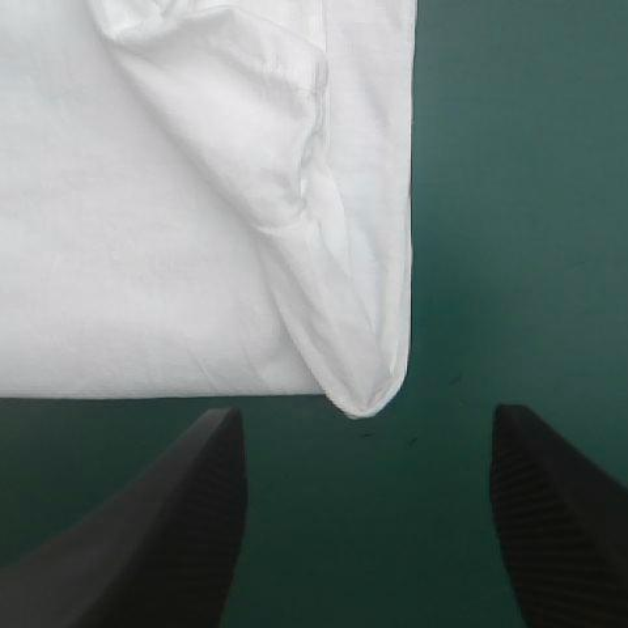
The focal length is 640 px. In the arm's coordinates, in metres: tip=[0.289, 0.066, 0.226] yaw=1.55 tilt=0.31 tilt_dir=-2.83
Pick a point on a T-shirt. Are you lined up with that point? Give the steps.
T-shirt: pixel (355, 374)
Spot straight below the gripper: (390, 339)
Gap right in the picture: about -0.014 m
Gap up in the picture: about -0.014 m
Picture right, in the arm's axes = (cos(yaw), sin(yaw)) = (cos(1.55), sin(1.55)) = (0.021, 1.000)
Picture up, in the arm's axes = (-sin(yaw), cos(yaw)) = (-1.000, 0.021)
Move = gap right * picture right + gap up * picture up = -0.014 * (0.021, 1.000) + (-0.014) * (-1.000, 0.021) = (0.014, -0.014) m
New position = tip + move = (0.289, 0.066) + (0.014, -0.014) = (0.303, 0.052) m
Length of the move = sqrt(0.014^2 + (-0.014)^2) = 0.01980 m
Lined up (within 0.02 m)? 0.01980 < 0.02, so yes
